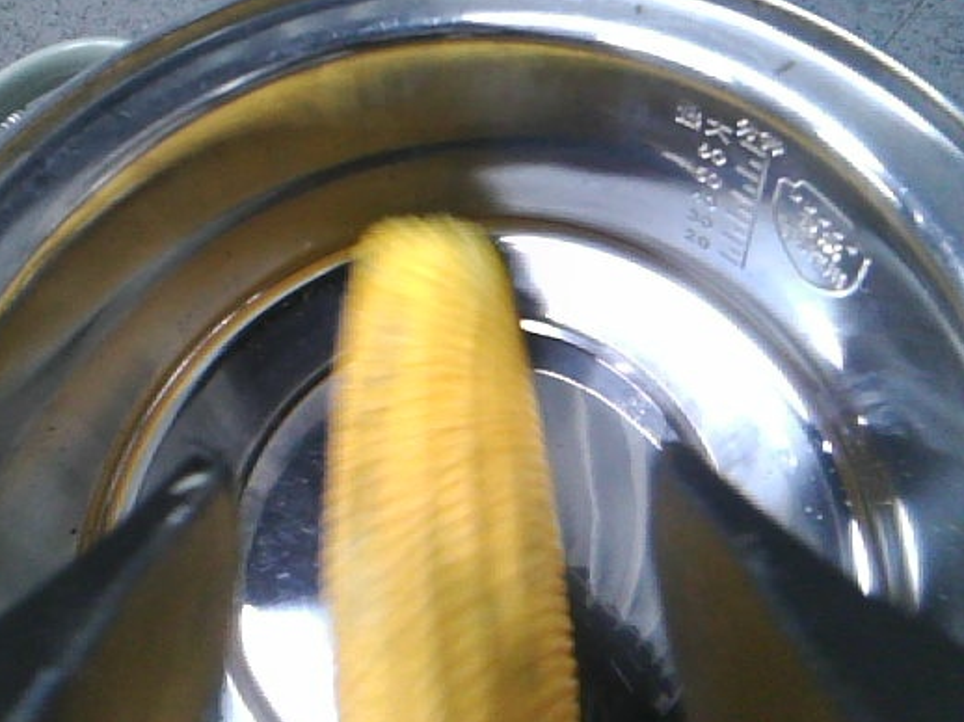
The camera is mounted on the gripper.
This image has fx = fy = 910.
### Guess how far the corn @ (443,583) is from the lens. Roughly is fine.
7 in

